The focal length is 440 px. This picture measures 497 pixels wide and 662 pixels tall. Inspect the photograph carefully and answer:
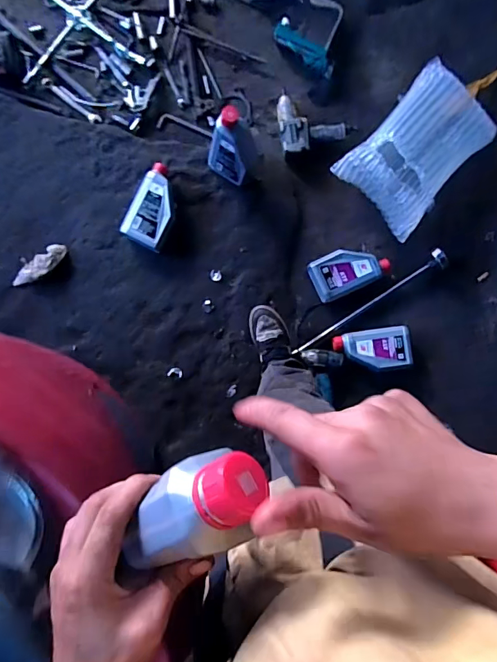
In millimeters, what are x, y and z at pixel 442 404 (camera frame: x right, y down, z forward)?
(731, 281, 1654)

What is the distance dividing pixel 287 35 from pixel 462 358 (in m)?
1.184

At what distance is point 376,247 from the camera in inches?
56.84

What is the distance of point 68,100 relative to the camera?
141.5cm

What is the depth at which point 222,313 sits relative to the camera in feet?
4.655

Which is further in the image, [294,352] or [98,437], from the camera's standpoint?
[294,352]

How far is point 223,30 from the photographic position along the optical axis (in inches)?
58.62

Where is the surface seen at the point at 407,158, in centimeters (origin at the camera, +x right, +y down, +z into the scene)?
(44.3, -47.4, 128.6)

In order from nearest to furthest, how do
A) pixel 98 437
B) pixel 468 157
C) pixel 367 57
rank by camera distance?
pixel 98 437
pixel 468 157
pixel 367 57

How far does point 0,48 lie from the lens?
1.391m

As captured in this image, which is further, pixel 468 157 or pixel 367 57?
pixel 367 57

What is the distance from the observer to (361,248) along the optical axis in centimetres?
146.6

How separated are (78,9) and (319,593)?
1689 mm

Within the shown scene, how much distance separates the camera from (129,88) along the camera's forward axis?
1424mm

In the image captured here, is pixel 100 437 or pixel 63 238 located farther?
pixel 63 238

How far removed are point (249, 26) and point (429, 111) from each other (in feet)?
2.167

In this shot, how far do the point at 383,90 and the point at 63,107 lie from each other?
103.0 centimetres

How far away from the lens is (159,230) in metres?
1.276

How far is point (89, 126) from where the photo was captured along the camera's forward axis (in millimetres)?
1425

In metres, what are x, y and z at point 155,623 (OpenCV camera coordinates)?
(-0.058, 0.183, 0.261)

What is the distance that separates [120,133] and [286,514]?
1.466m

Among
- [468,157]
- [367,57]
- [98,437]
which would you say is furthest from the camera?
[367,57]

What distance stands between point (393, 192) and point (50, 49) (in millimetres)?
1104
